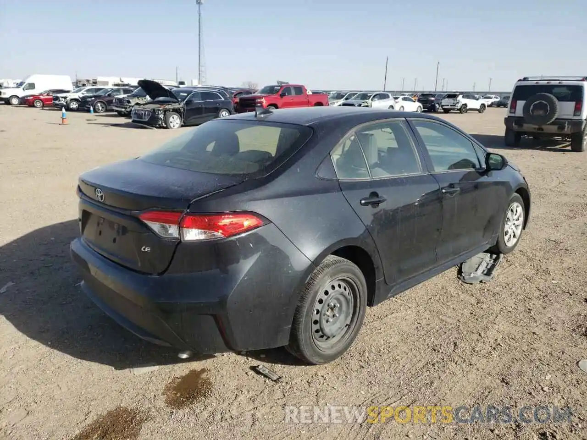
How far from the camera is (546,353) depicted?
3.14 metres

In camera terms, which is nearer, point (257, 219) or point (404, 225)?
point (257, 219)

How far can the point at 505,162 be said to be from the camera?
4.30m

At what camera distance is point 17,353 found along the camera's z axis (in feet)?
10.2

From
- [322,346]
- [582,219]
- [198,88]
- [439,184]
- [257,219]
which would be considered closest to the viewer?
[257,219]

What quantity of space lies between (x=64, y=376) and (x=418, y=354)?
239 centimetres

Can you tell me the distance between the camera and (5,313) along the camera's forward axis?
11.9 feet

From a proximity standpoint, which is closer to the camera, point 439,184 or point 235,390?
point 235,390

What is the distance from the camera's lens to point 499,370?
9.72ft

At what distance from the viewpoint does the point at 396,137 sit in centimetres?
360

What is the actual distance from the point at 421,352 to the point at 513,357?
622 millimetres

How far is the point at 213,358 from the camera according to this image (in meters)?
3.12

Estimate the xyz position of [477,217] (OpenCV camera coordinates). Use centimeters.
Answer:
(170, -3, 409)

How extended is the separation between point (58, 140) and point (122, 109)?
34.7 ft

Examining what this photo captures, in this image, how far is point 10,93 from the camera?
36.2 metres

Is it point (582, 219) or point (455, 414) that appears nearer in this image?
point (455, 414)

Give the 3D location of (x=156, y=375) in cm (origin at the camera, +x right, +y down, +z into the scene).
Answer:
(-90, 102, 291)

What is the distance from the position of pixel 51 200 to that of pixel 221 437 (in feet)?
19.5

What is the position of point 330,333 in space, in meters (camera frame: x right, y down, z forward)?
(0.25, 0.77, 3.01)

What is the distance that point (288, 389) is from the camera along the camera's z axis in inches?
110

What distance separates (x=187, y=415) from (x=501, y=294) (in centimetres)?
297

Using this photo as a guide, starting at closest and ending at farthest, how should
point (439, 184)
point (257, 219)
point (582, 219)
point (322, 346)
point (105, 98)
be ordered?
point (257, 219), point (322, 346), point (439, 184), point (582, 219), point (105, 98)

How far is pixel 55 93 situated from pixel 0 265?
33.9 metres
